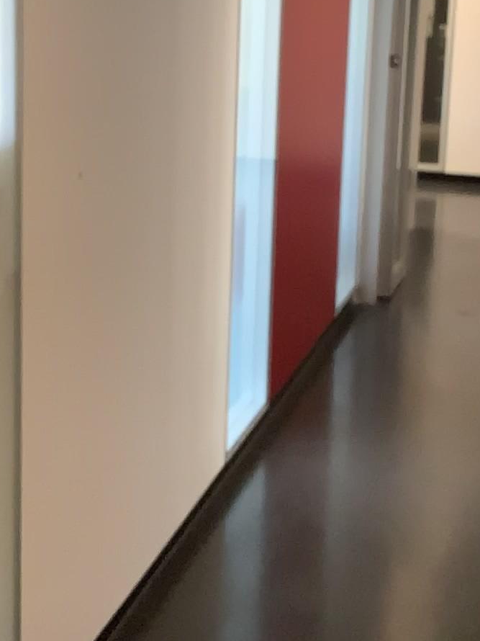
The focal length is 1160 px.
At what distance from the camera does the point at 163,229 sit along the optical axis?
8.62 ft

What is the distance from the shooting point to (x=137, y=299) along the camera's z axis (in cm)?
250

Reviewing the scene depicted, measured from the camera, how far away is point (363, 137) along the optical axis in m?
4.83

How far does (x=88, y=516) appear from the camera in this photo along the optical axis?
2.37 metres

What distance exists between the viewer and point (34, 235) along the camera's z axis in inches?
77.3

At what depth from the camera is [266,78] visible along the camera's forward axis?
338 cm

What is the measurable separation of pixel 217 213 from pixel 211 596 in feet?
3.12

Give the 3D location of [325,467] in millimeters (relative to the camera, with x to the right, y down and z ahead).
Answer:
(249, 423, 3484)

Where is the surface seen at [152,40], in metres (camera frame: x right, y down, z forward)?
(-0.18, -0.59, 2.41)

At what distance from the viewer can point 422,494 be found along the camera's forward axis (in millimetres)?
3334

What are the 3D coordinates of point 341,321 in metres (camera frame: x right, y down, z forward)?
(0.43, 0.00, 4.92)

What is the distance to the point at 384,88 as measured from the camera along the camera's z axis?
493 centimetres

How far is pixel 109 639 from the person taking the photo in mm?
2572
